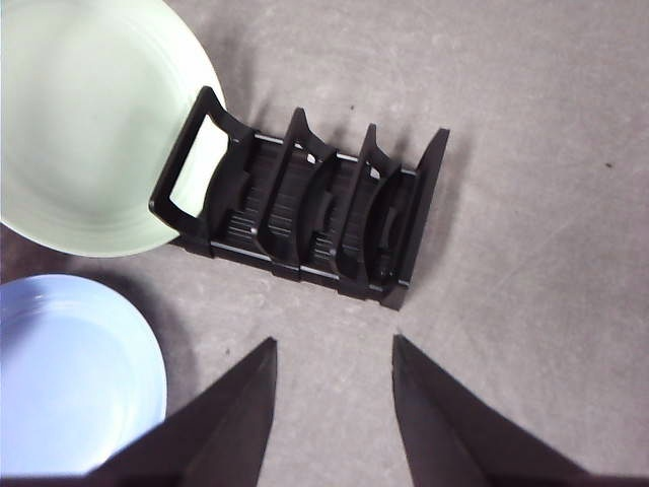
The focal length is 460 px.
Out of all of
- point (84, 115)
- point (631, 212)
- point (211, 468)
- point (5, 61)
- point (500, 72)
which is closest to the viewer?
point (211, 468)

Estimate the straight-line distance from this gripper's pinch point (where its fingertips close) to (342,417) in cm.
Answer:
23.3

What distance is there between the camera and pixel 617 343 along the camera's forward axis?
34.0 centimetres

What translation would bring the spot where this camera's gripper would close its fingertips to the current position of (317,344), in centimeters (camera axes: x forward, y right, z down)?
(22.9, -1.2, 4.9)

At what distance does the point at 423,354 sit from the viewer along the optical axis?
10.8cm

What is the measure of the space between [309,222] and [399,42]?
0.685 feet

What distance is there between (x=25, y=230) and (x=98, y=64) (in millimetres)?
138

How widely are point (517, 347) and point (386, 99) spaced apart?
24.0 cm

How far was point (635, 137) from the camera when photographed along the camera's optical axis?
394 mm

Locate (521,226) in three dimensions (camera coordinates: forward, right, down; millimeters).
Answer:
(373, 154, -12)

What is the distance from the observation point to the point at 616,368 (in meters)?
0.335

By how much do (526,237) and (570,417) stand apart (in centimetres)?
13.6

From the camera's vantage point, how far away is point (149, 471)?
0.067 meters

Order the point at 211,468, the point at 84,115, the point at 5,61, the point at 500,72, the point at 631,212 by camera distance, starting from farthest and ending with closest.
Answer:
the point at 500,72, the point at 631,212, the point at 84,115, the point at 5,61, the point at 211,468

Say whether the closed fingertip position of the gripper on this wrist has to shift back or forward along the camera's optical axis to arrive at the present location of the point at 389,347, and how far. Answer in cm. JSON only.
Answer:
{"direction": "forward", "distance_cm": 22.5}

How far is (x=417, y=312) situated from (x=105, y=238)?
0.235 meters

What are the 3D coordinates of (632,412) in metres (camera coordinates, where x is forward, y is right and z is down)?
(0.325, 0.213, 0.121)

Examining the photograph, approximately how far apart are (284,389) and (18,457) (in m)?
0.201

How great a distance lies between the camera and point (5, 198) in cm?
28.1

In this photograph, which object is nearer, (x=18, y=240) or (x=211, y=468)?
(x=211, y=468)

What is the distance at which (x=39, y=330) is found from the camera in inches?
14.14

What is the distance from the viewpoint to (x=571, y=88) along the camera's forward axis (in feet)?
1.352

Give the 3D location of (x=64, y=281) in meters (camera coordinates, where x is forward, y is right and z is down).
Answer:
(0.345, -0.201, 0.030)

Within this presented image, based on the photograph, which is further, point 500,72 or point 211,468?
point 500,72

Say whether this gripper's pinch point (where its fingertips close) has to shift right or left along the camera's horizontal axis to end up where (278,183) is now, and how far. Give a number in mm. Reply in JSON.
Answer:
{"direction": "left", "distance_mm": 40}

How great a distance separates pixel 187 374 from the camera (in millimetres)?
349
